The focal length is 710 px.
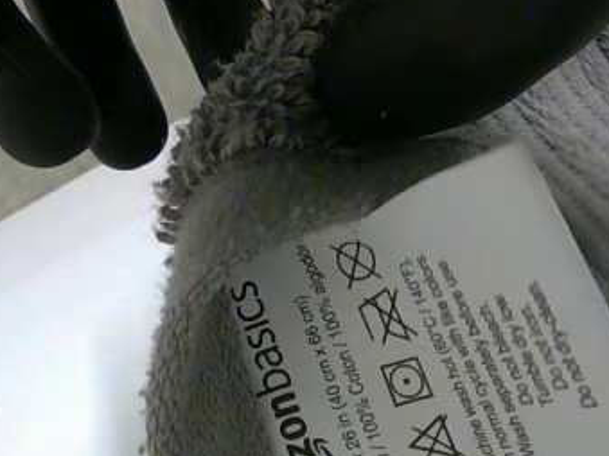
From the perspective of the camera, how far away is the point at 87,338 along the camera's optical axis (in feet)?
1.003

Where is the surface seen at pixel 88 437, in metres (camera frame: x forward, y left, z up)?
(0.245, 0.075, -0.072)

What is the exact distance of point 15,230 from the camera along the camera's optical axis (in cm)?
49.0

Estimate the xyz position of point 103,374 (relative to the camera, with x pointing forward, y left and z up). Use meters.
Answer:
(0.275, 0.079, -0.057)

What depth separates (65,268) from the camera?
15.16 inches

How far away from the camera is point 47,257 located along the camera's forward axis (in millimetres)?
412

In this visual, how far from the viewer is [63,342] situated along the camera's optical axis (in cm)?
31.2

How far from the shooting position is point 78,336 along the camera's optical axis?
31.1cm

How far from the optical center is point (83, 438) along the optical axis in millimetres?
246

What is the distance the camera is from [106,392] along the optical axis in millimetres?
265
